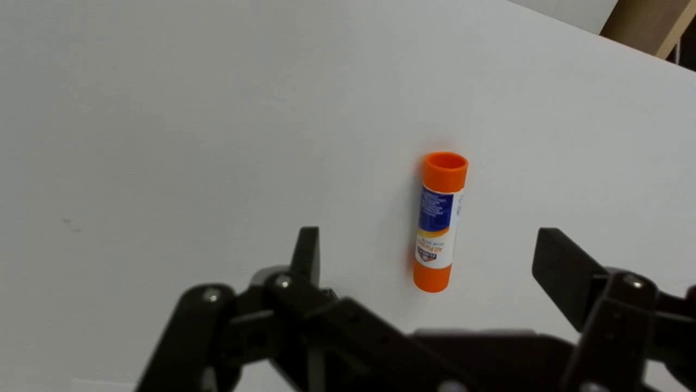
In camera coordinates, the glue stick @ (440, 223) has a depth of 0.26 metres.
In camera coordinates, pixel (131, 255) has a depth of 0.28 metres.
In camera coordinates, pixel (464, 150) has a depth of 0.27 metres.
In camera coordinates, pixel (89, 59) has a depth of 0.21 metres.
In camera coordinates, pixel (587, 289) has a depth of 0.13 metres.
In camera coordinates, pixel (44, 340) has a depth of 0.31 metres.
